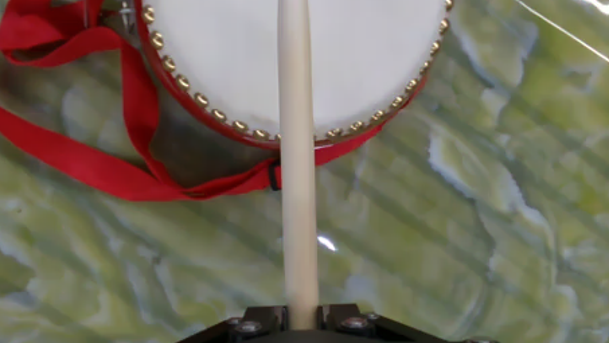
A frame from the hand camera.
Distance of point column 315, row 74 from the lens? Roughly is fine.
=> 317 mm
Is point column 124, row 98 less than 620 mm from the camera?
=> Yes
What distance separates point column 67, row 163 from the camera? Roughly is fine.
=> 405 mm
distance from camera to point column 108, row 312? Roughly is fine.
=> 434 mm
Depth reading at point column 320, row 156? Roughly is fine.
=> 431 mm
